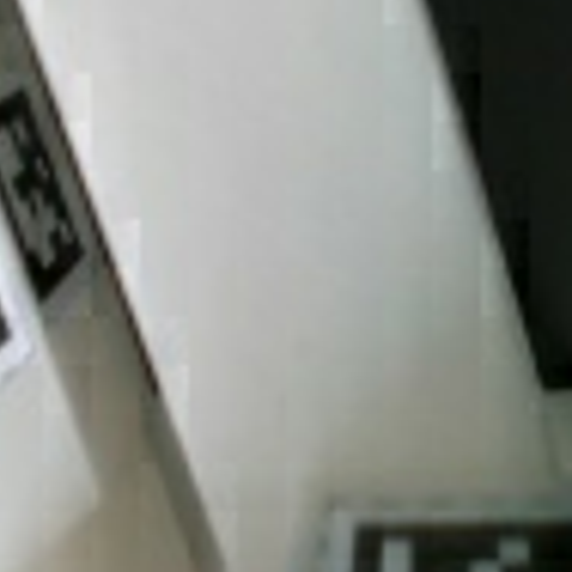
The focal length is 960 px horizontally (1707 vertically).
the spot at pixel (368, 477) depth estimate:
9 centimeters
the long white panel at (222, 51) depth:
9 centimeters
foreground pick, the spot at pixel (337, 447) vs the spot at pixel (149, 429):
the spot at pixel (337, 447)
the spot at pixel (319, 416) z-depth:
9 centimeters
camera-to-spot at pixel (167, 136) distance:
9 centimeters
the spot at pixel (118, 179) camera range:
9 centimeters
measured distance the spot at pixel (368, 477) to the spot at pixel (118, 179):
3 centimeters
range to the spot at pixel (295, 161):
9 centimeters
